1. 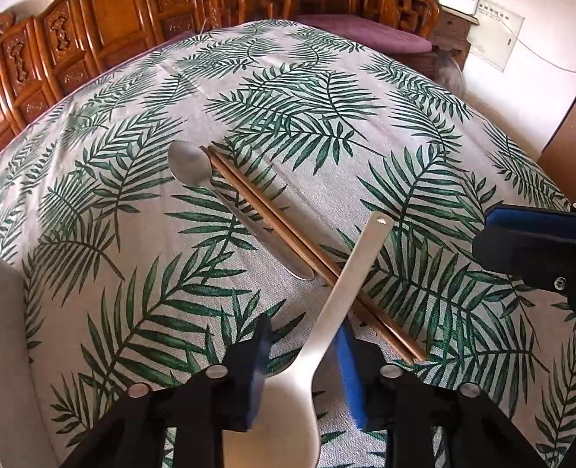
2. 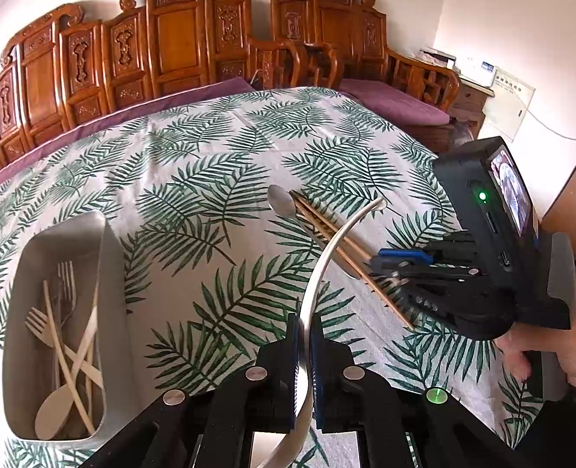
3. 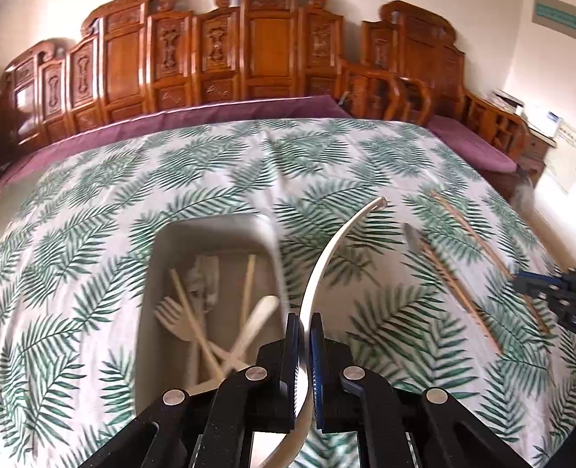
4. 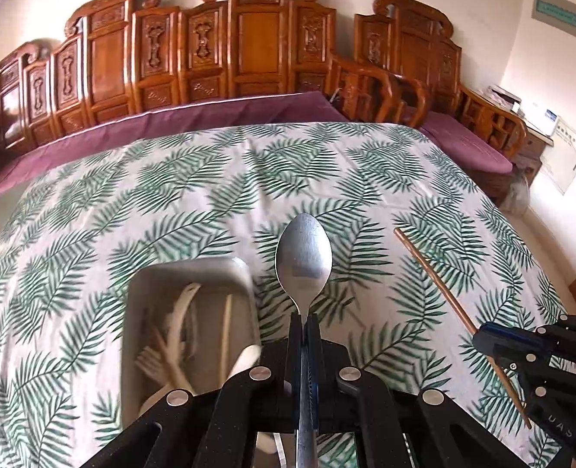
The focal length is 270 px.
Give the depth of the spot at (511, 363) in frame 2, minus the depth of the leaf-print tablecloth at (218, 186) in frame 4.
-28.4 centimeters
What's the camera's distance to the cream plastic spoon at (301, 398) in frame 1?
9.7 centimeters
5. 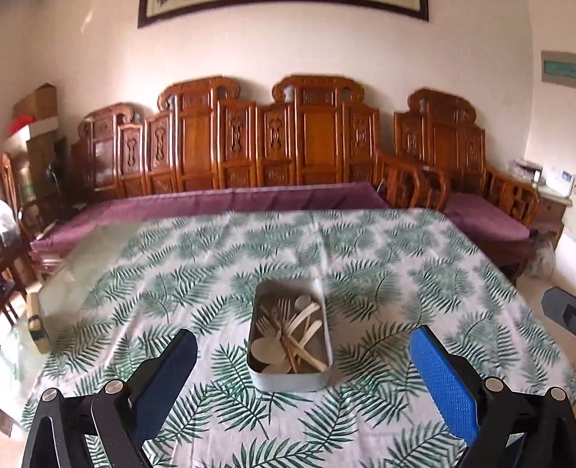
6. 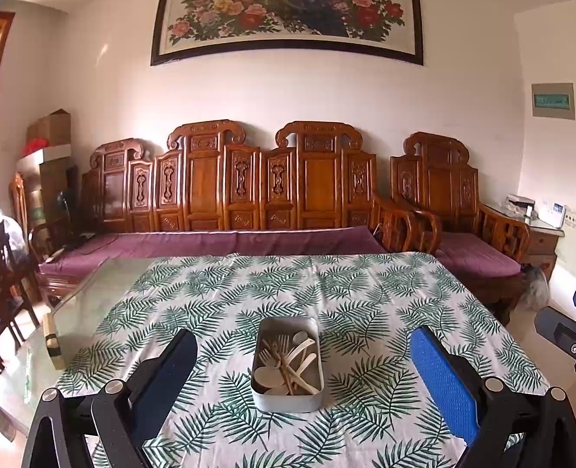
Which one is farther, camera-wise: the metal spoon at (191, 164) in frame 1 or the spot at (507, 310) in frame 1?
The metal spoon at (191, 164) in frame 1
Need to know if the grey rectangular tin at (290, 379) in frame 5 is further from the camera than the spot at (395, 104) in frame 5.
No
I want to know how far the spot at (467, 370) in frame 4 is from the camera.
22.1 centimeters
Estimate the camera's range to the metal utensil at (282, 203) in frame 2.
29.8 centimeters
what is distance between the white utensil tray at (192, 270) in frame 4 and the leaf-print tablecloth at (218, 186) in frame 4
19.9 centimeters
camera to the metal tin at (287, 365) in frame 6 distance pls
45.8 centimeters
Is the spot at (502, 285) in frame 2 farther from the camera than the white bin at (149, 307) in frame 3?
No
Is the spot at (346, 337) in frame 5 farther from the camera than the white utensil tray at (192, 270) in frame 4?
Yes
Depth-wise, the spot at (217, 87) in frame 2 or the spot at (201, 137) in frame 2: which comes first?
The spot at (201, 137) in frame 2
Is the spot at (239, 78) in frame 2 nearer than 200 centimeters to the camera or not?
Yes
